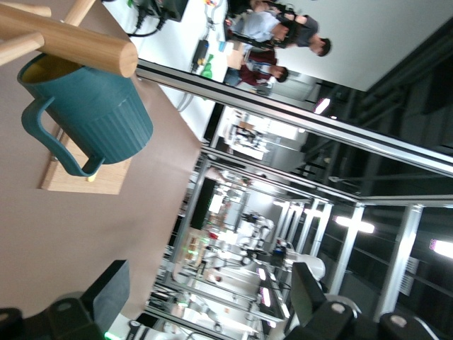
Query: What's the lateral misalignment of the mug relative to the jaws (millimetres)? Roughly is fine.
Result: 100 mm to the left
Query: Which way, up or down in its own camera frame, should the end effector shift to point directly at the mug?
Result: Up
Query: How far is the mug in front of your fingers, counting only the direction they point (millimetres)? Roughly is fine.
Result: 72 mm
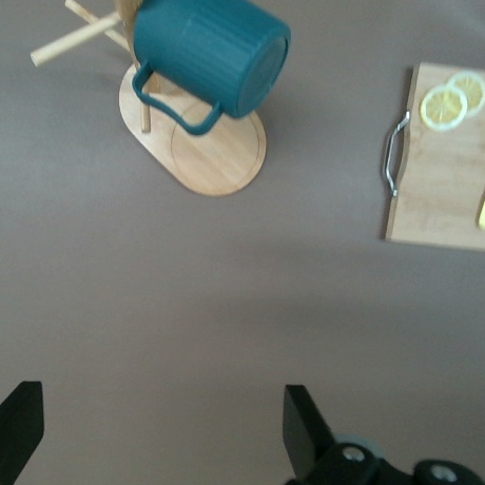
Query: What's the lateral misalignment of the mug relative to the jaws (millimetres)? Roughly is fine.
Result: 32 mm to the right
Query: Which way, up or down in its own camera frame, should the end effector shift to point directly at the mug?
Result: Up
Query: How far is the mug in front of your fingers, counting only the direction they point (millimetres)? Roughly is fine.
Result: 136 mm
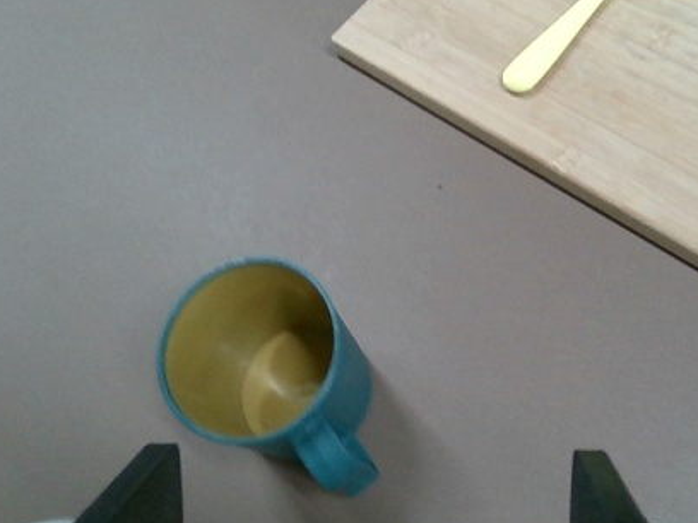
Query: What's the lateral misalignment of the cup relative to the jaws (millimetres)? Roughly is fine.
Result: 78 mm to the left
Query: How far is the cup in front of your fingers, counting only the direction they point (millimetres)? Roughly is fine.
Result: 212 mm
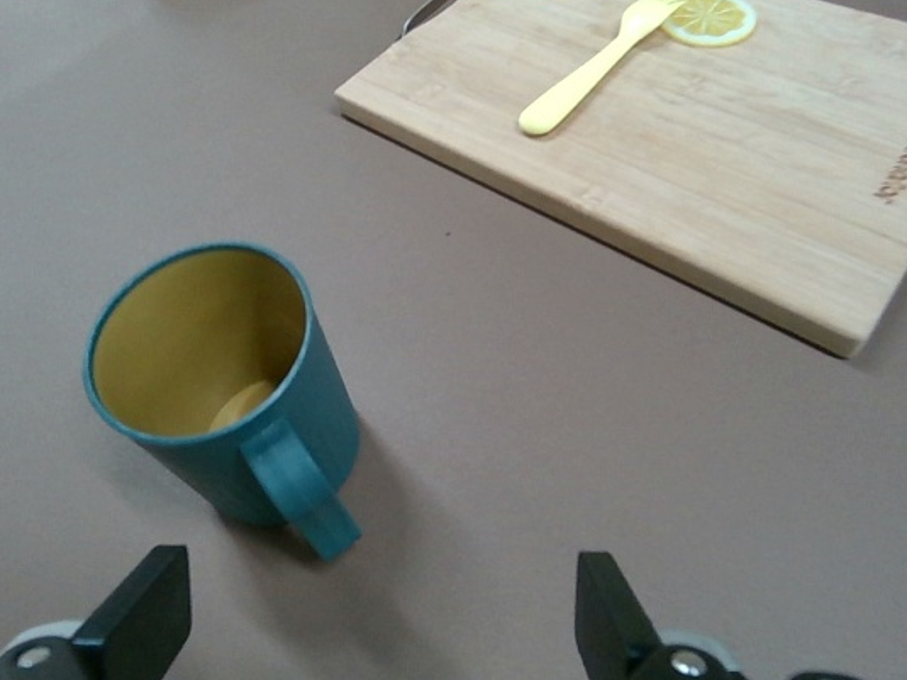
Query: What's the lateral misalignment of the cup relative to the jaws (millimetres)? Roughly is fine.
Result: 87 mm to the left
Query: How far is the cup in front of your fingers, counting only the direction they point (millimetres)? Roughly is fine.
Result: 136 mm
